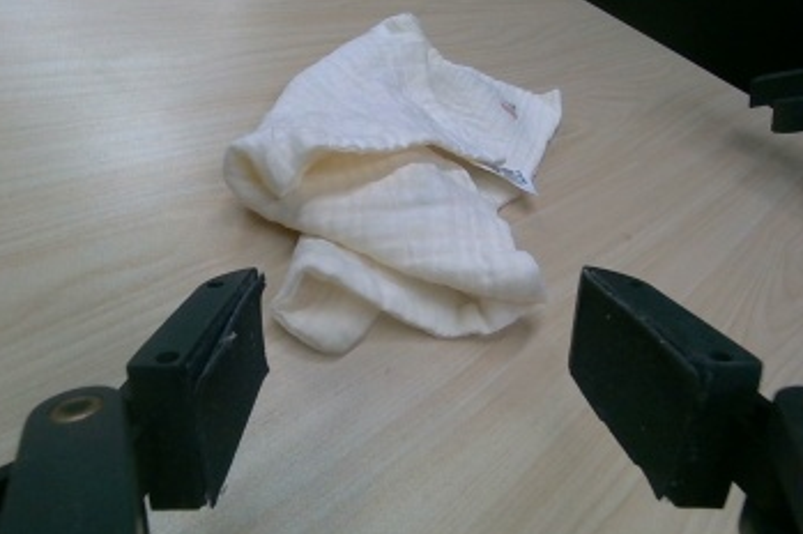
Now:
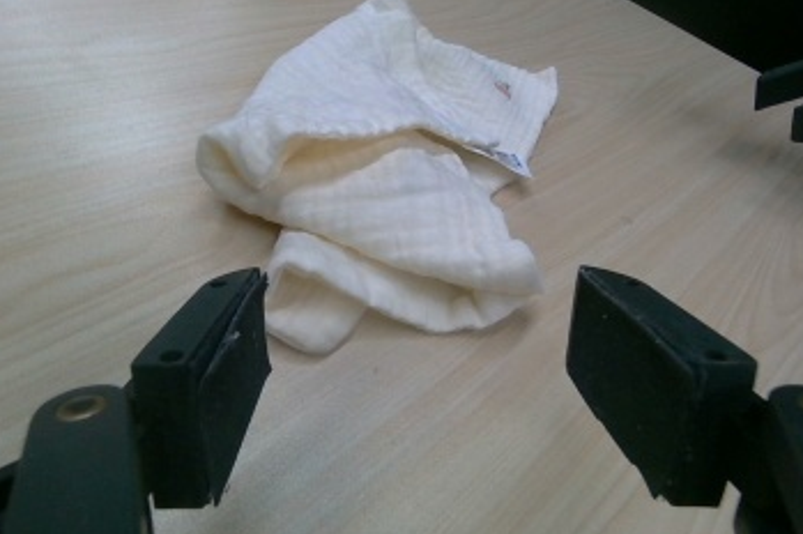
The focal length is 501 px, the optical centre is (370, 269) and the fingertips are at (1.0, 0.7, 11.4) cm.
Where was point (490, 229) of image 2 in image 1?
[497, 241]
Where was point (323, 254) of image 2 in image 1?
[340, 259]
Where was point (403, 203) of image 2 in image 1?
[416, 214]
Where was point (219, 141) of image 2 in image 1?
[246, 152]
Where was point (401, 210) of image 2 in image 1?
[413, 220]
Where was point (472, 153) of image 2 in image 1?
[480, 169]
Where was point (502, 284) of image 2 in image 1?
[508, 292]
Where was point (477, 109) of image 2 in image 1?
[484, 127]
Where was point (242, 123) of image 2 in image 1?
[268, 135]
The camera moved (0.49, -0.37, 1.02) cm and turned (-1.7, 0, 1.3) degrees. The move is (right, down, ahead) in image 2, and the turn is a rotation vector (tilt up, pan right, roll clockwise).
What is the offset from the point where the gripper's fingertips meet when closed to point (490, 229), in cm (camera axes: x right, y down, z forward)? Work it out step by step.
Same point in image 1: (497, 241)
Lens distortion: small
Without the rotation = (497, 241) rotated by (1.7, 0, -1.3) degrees = (496, 223)
Disparity in x = 496 - 490 = 6 px, too small to triangulate
Estimated depth ≈ 18.9 cm
Right of the camera = (x - centre x) · depth / focal length = (490 - 370) · 18.9 / 501 = 4.5 cm
Down from the camera = (y - centre y) · depth / focal length = (229 - 269) · 18.9 / 501 = -1.5 cm
From the fingertips = (right, down, depth) - fingertips = (4.5, -1.5, 18.9) - (1.0, 0.7, 11.4) = (3.5, -2.2, 7.5) cm
Is that point where the fingertips would close? no
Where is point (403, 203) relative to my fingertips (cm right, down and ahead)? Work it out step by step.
Same point in image 1: (416, 214)
Lens distortion: small, but the point shifts too little to triangulate reliably
Estimated depth ≈ 19.0 cm
Right of the camera = (x - centre x) · depth / focal length = (403 - 370) · 19.0 / 501 = 1.3 cm
Down from the camera = (y - centre y) · depth / focal length = (203 - 269) · 19.0 / 501 = -2.5 cm
From the fingertips = (right, down, depth) - fingertips = (1.3, -2.5, 19.0) - (1.0, 0.7, 11.4) = (0.3, -3.2, 7.6) cm
Is that point where the fingertips would close? no
